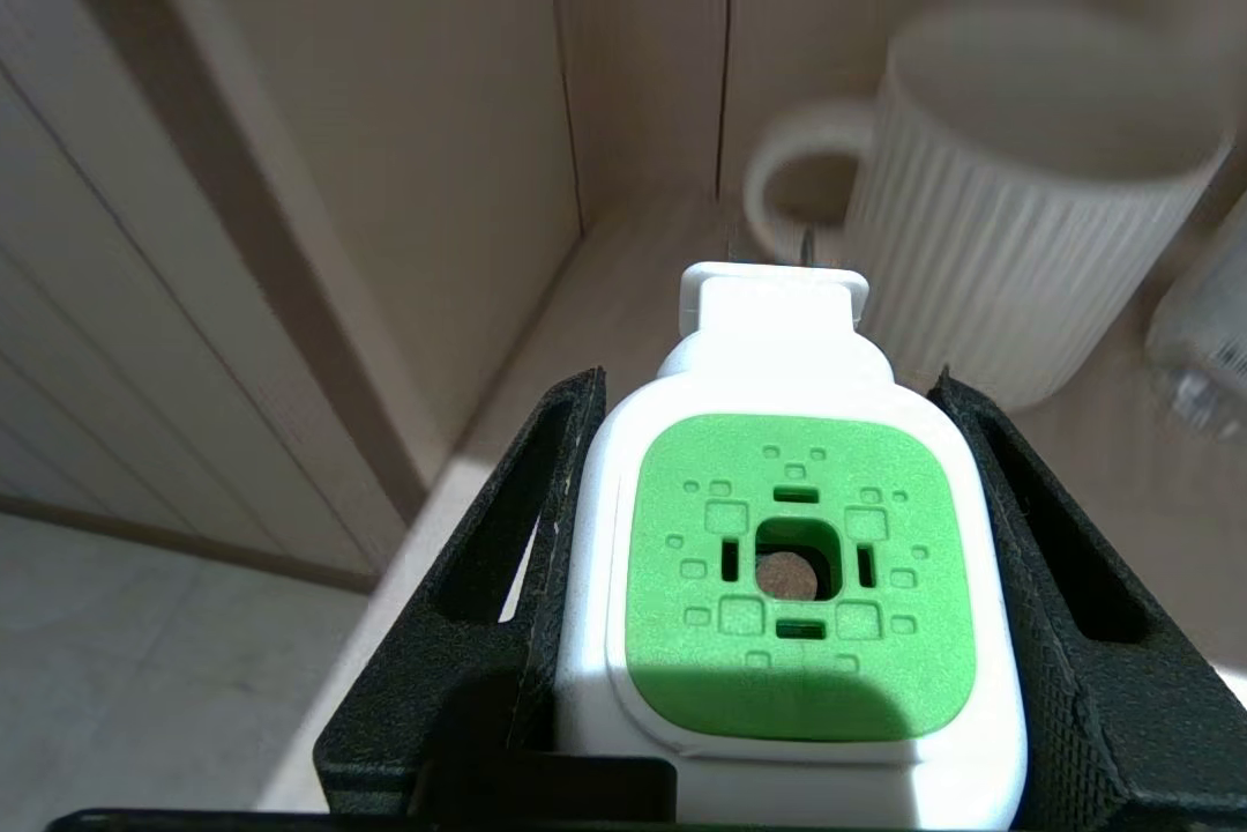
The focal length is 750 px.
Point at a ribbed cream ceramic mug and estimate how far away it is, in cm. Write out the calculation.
Position in the image: (1037, 140)
Edge pixels: (887, 67), (1125, 301)
Size in the image = √((1125 − 887)² + (301 − 67)²) = 334 px
Real size ≈ 9.3 cm
Depth = focal length × real size ÷ size in the image = 750 × 9.3 ÷ 334 = 20.9 cm
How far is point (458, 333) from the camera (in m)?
0.219
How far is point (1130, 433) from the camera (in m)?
0.248
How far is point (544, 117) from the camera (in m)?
0.242
